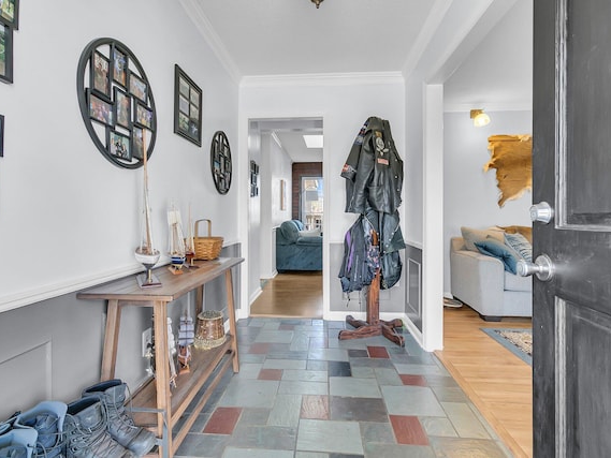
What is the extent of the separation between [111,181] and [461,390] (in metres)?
2.16

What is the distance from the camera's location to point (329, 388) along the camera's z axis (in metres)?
1.99

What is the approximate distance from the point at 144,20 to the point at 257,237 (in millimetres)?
2903

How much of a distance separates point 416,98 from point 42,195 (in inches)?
108

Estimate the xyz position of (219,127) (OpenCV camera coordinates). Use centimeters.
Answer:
(-73, -86, 282)

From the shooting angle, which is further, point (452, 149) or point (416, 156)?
point (452, 149)

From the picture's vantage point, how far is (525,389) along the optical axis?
2007 millimetres

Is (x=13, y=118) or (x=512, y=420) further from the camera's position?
(x=512, y=420)

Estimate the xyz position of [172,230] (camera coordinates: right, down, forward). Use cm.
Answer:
(-72, 1, 179)

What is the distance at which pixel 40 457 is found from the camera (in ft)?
2.78

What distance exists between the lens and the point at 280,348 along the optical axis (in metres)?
2.60

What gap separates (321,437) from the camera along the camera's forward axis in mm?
1560

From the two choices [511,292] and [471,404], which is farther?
[511,292]

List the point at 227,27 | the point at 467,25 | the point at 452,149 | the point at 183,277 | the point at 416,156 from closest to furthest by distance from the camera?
the point at 183,277 → the point at 467,25 → the point at 227,27 → the point at 416,156 → the point at 452,149

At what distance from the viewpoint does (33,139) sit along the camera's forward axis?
101 centimetres

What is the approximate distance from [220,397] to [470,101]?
3.90 m

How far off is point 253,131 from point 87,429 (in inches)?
141

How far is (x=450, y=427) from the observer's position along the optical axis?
5.40ft

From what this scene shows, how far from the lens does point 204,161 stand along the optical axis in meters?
2.46

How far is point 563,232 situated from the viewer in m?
0.77

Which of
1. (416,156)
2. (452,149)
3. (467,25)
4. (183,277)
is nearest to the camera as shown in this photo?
(183,277)

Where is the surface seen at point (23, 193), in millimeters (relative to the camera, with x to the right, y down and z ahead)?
(-835, -105, 972)

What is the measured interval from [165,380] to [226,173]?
198 cm
